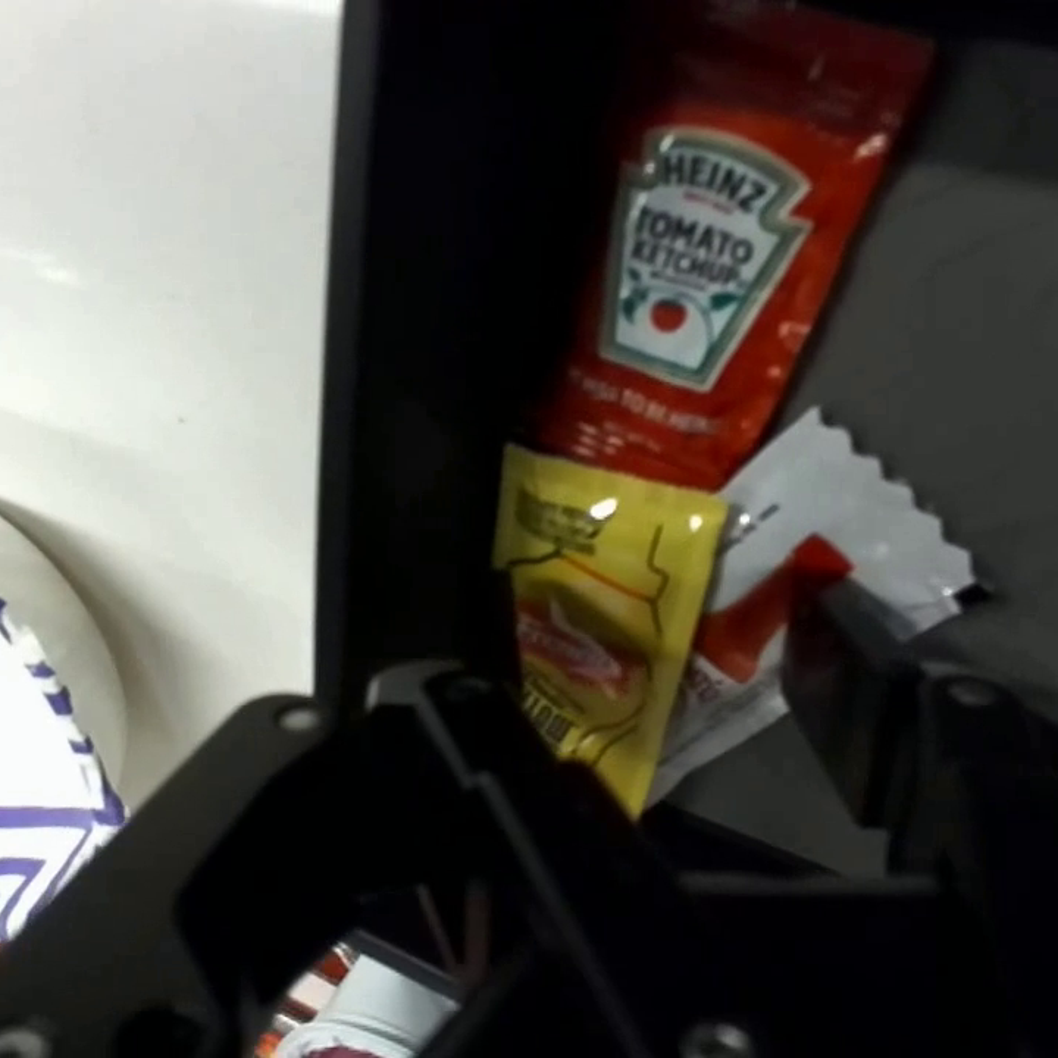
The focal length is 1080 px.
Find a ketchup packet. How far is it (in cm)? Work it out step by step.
Pixel: (766, 115)
Edges: (618, 195), (831, 284)
Size in pixels = sqrt((831 - 618)**2 + (284 - 195)**2) = 231 px
True size ~ 3.1 cm
Depth = focal length * true size / size in pixels = 1080 * 3.1 / 231 = 14.5 cm
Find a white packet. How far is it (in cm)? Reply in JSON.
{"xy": [811, 490], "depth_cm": 16.0}
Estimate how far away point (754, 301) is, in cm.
14.9
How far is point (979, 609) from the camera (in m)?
0.16
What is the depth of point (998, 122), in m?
0.13
